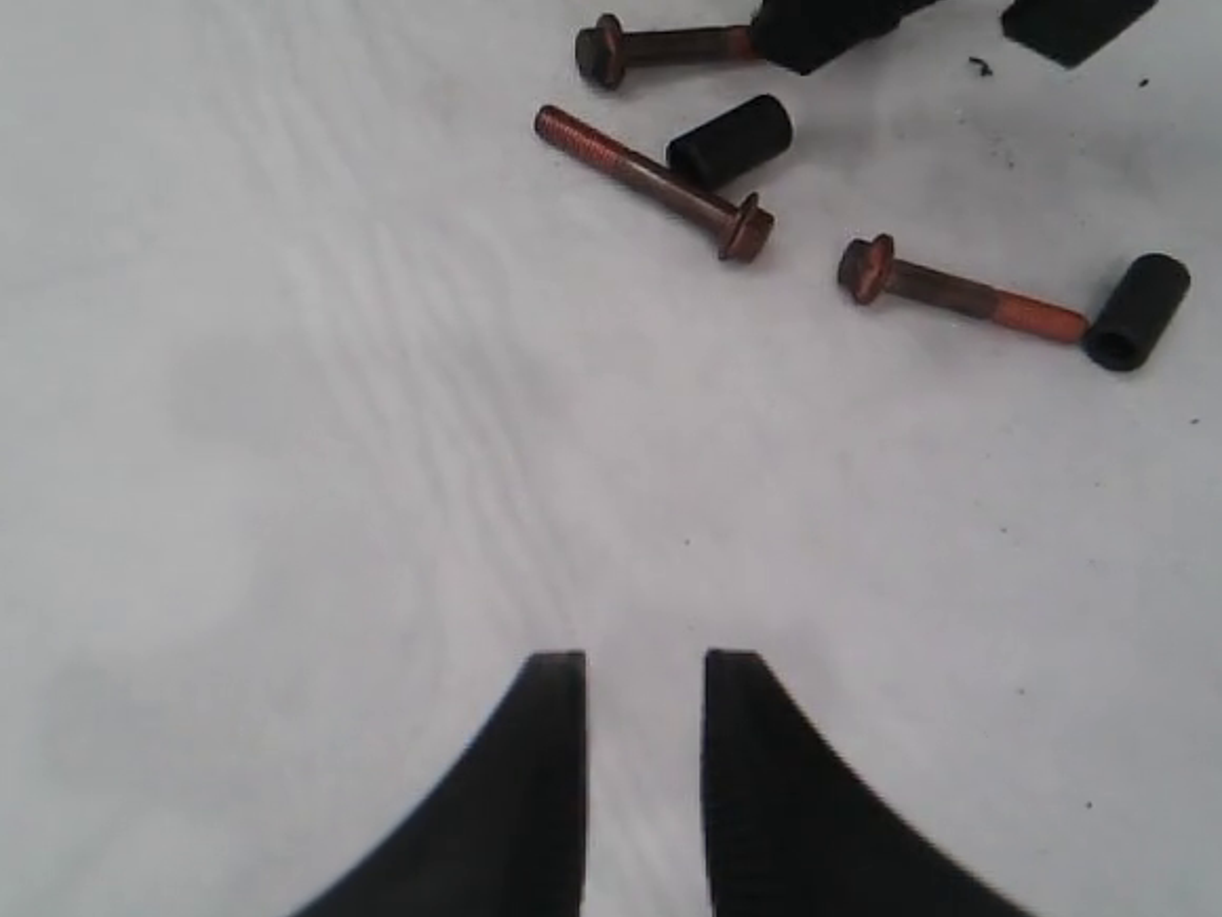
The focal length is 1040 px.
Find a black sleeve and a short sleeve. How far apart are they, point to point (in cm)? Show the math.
Black sleeve: pixel (1138, 308), depth ≈ 29.5 cm
Short sleeve: pixel (727, 142), depth ≈ 28.9 cm
Offset in the image plane ≈ 12.4 cm
Depth offset = 29.5 - 28.9 = 0.6 cm
Total distance = √(offset in the image plane² + depth offset²) = √(12.4² + 0.6²) = 12.4 cm
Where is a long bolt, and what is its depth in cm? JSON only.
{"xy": [656, 182], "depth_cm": 28.6}
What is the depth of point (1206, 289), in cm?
31.9
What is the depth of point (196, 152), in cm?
27.1
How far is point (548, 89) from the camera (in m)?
0.300
